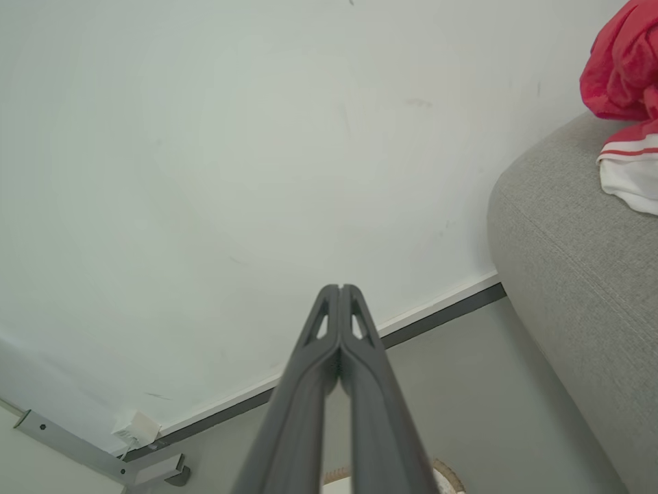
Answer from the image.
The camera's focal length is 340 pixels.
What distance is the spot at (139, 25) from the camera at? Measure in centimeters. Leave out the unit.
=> 47.9
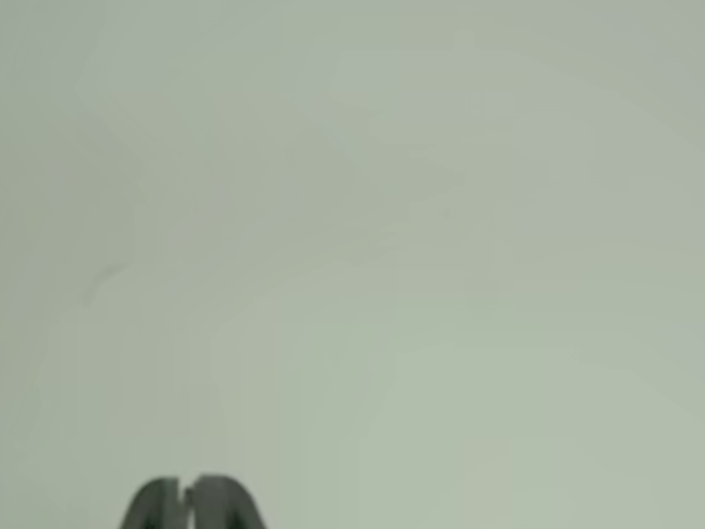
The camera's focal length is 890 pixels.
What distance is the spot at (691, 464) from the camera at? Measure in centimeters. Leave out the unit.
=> 66.2
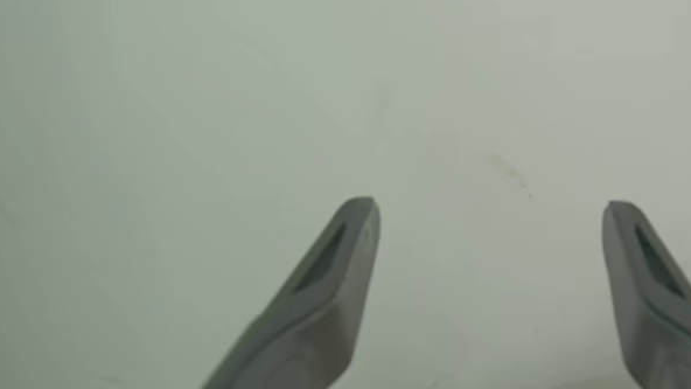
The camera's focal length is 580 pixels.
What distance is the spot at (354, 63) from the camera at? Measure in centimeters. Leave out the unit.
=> 44.0
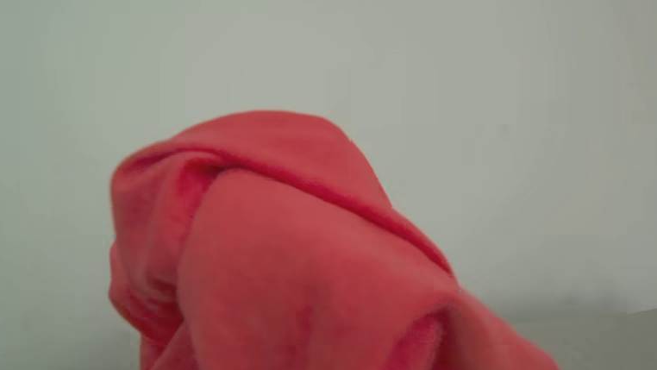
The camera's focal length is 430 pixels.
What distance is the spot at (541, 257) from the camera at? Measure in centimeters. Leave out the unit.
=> 57.3
